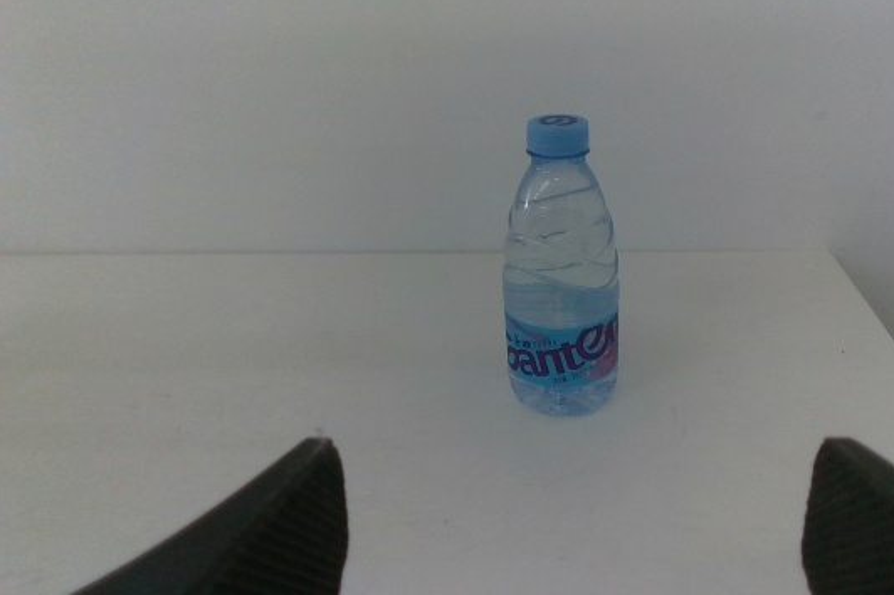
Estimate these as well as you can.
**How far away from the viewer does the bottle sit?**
around 402 millimeters

